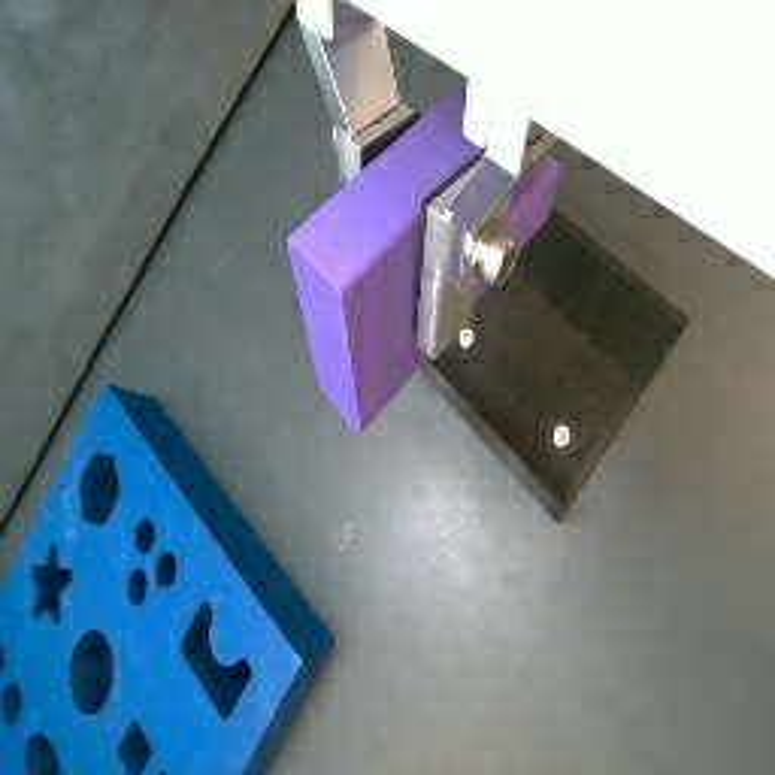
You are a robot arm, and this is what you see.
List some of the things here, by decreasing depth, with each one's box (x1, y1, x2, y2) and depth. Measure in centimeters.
blue shape sorter board: [0, 388, 333, 775], 32.3 cm
black tray: [427, 215, 687, 521], 29.5 cm

